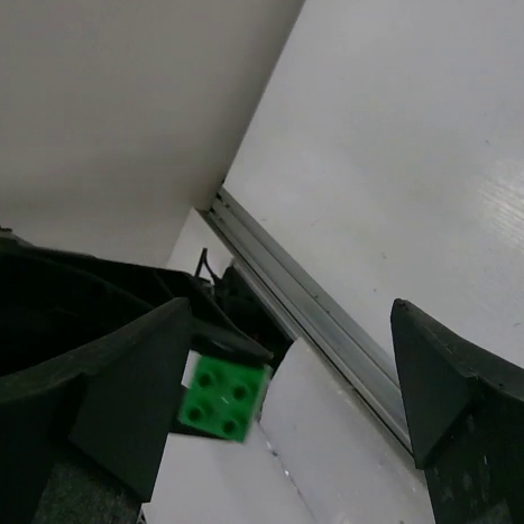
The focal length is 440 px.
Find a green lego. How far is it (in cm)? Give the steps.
Position in the image: (226, 392)
Opposite edges: (210, 433), (235, 364)
Span in pixels = sqrt((235 - 210)**2 + (433 - 364)**2) = 73 px
True span ~ 3.3 cm
Depth = focal length * true span / span in pixels = 440 * 3.3 / 73 = 19.9 cm
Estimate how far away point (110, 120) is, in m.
0.70
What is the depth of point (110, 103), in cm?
68.7
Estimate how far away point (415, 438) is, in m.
0.12
